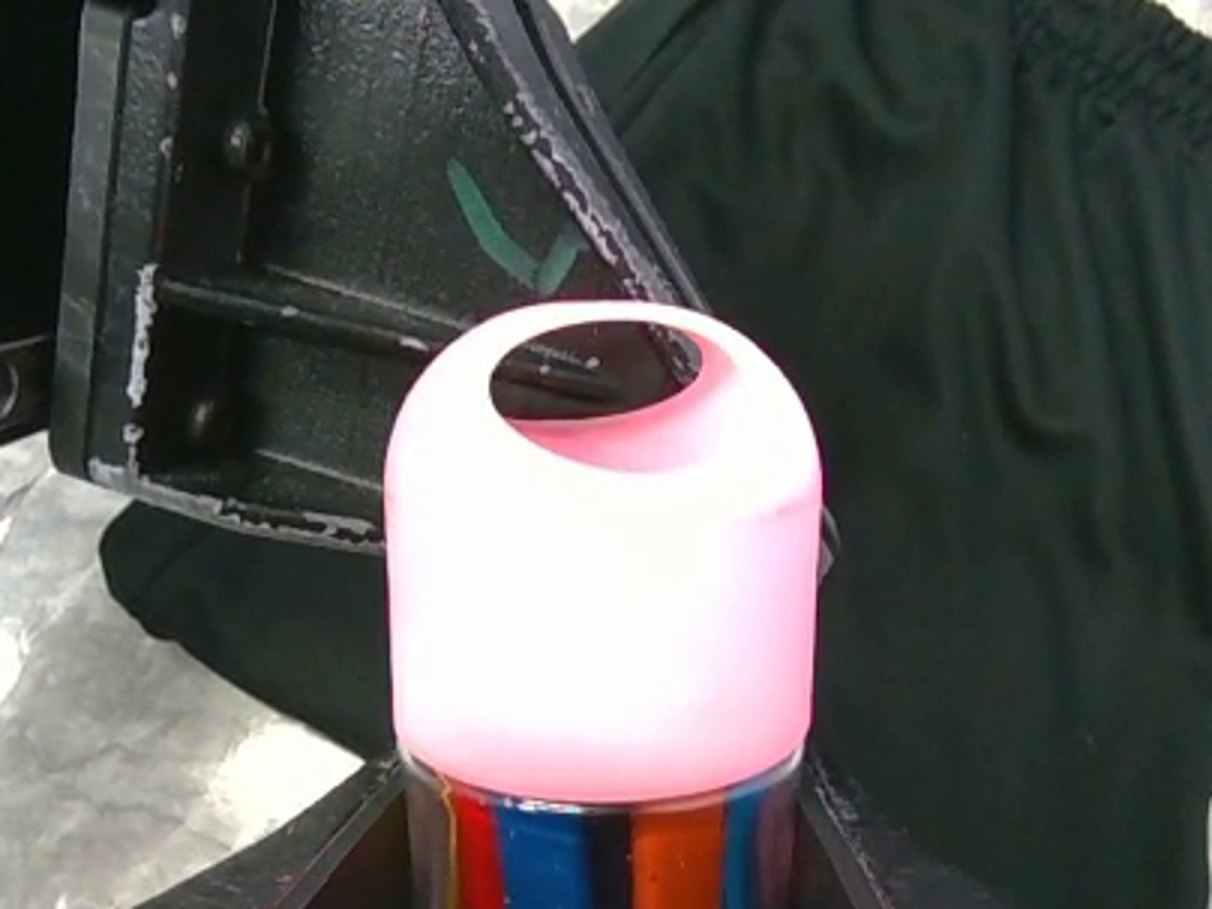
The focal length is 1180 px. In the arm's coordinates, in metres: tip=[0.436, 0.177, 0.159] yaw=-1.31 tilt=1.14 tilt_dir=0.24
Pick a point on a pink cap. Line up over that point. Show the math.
Pink cap: at (601, 577)
Where the gripper would land: (603, 770)
Gap right in the image ≈ -0.001 m
Gap up in the image ≈ 0.009 m
Image right, in the arm's axes = (cos(yaw), sin(yaw)) = (cos(-1.31), sin(-1.31)) = (0.258, -0.966)
Image up, in the arm's axes = (-sin(yaw), cos(yaw)) = (0.966, 0.258)
Move = gap right × image right + gap up × image up = -0.001 × (0.258, -0.966) + 0.009 × (0.966, 0.258) = (0.008, 0.003) m
Goal = tip + move = (0.436, 0.177) + (0.008, 0.003) = (0.444, 0.180) m
Distance to move = √(0.008² + 0.003²) = 0.009 m
Lined up already (within 0.02 m)? 0.009 < 0.02, so yes
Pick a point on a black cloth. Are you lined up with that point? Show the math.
Black cloth: at (946, 166)
Where the gripper would land: (603, 770)
Gap right in the image ≈ 0.086 m
Gap up in the image ≈ 0.171 m
Image right, in the arm's axes = (cos(yaw), sin(yaw)) = (cos(-1.31), sin(-1.31)) = (0.258, -0.966)
Image up, in the arm's axes = (-sin(yaw), cos(yaw)) = (0.966, 0.258)
Move = gap right × image right + gap up × image up = 0.086 × (0.258, -0.966) + 0.171 × (0.966, 0.258) = (0.187, -0.039) m
Goal = tip + move = (0.436, 0.177) + (0.187, -0.039) = (0.623, 0.138) m
Distance to move = √(0.187² + (-0.039)²) = 0.191 m
Lined up (within 0.02 m)? 0.191 ≥ 0.02, so no
